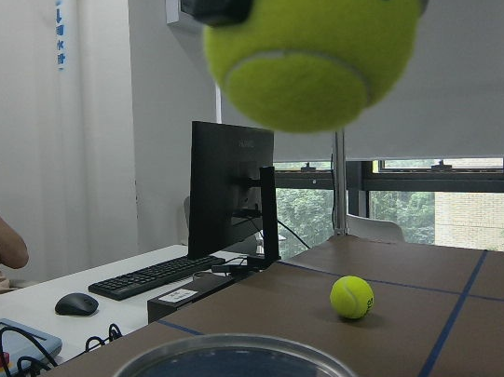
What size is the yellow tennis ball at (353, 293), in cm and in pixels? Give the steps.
Actual span: about 6.6 cm
Opposite edges: (337, 311), (365, 282)
Apparent span = sqrt((365 - 337)^2 + (311 - 282)^2) = 40 px
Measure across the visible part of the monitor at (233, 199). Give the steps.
Actual span: about 31.2 cm
Opposite edges: (233, 126), (233, 244)
Apparent span = 244 - 126 = 118 px
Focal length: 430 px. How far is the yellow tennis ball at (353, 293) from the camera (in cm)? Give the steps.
Distance = focal length * actual span / apparent span = 430 * 6.6 / 40 = 71.0 cm
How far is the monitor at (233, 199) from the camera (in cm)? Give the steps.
Distance = focal length * actual span / apparent span = 430 * 31.2 / 118 = 113.7 cm
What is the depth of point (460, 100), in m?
2.246
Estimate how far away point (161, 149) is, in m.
2.500
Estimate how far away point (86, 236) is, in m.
2.520
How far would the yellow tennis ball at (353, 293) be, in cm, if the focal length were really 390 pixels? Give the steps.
Distance = focal length * actual span / apparent span = 390 * 6.6 / 40 = 64.3 cm
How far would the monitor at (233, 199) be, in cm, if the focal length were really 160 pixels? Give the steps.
Distance = focal length * actual span / apparent span = 160 * 31.2 / 118 = 42.3 cm
